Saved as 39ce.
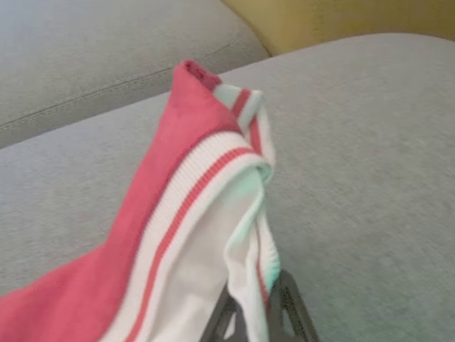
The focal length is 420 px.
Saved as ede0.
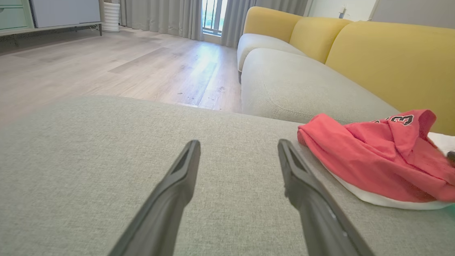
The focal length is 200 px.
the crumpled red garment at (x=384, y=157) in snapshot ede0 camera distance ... 0.213 m
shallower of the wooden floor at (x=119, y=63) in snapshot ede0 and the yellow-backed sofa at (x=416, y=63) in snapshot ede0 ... the yellow-backed sofa
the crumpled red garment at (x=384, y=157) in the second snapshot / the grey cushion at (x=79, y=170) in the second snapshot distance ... 0.332 m
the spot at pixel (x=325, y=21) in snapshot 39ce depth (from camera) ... 0.485 m
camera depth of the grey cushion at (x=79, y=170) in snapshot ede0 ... 0.209 m
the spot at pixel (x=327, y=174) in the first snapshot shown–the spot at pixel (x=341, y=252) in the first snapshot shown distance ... 0.053 m
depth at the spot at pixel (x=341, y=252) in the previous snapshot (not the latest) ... 0.171 m
